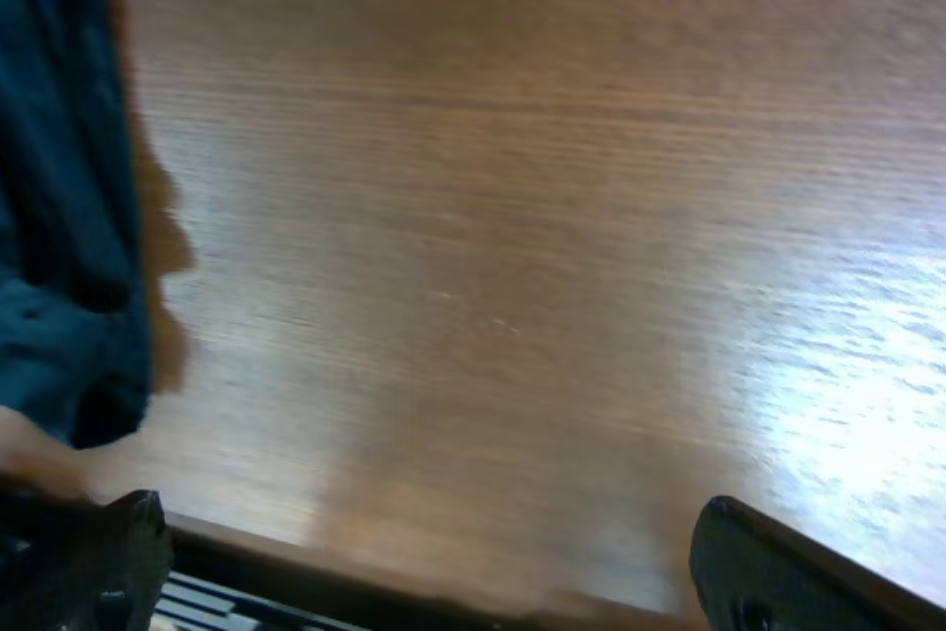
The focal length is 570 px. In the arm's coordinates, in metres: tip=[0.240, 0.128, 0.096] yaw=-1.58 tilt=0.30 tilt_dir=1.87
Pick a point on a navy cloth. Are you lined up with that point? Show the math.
Navy cloth: pixel (9, 288)
Where the gripper would land: (527, 262)
Offset right in the image ≈ -0.220 m
Offset up in the image ≈ -0.035 m
Image right, in the arm's axes = (cos(yaw), sin(yaw)) = (cos(-1.58), sin(-1.58)) = (-0.009, -1.000)
Image up, in the arm's axes = (-sin(yaw), cos(yaw)) = (1.000, -0.009)
Move = offset right × image right + offset up × image up = -0.220 × (-0.009, -1.000) + (-0.035) × (1.000, -0.009) = (-0.033, 0.220) m
New position = tip + move = (0.240, 0.128) + (-0.033, 0.220) = (0.207, 0.348) m
Length of the move = √((-0.033)² + 0.220²) = 0.222 m
Lined up (within 0.02 m)? 0.222 ≥ 0.02, so no
